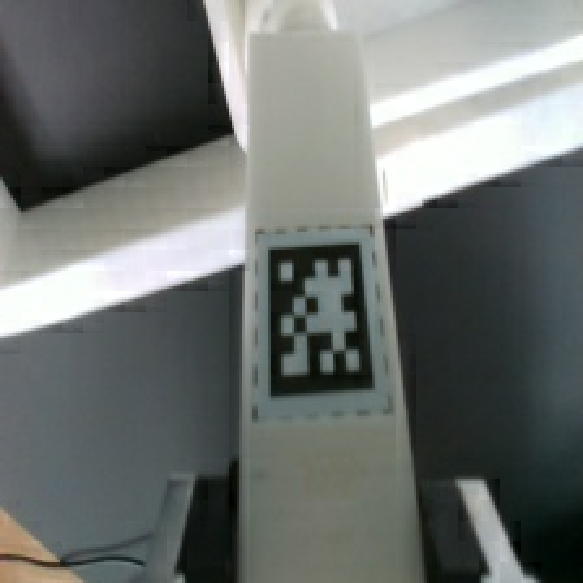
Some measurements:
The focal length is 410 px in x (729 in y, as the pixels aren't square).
Check the photo: how much farther is the point at 467,305 than the point at 527,113 in cm? 10.2 cm.
Need to know if the point at 29,287 is further from the camera than the point at 443,430. Answer yes or no. No.
Looking at this photo, what's the depth of the point at 498,407 in cm? 32.6 cm.
camera to the point at 162,399 distance pls
I need it in cm. 30.6 cm.
Looking at this photo, what's the depth of the point at 563,490 in cm? 40.3 cm.
Roughly how far is the point at 498,407 from the point at 467,305 in the actual scene in cm? 9.0 cm.
